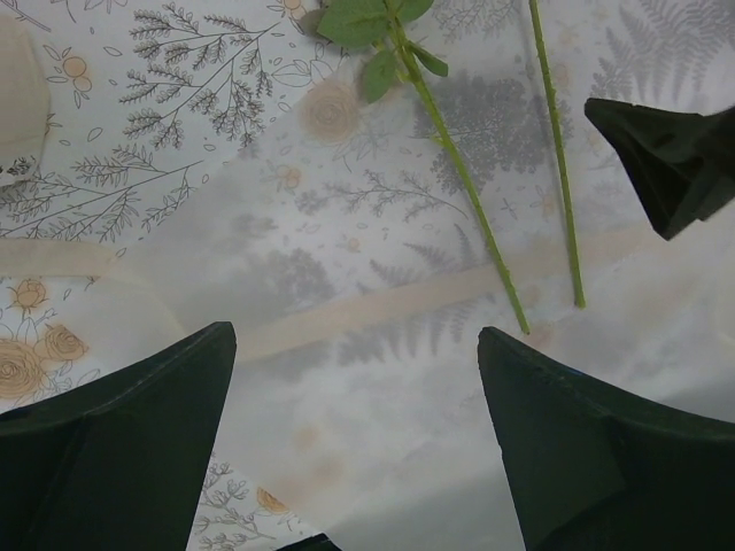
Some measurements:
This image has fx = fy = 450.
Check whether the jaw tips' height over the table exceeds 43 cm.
no

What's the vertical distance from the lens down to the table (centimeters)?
32.2 cm

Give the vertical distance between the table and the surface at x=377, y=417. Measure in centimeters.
0.0 cm

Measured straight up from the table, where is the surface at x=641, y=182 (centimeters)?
13.6 cm

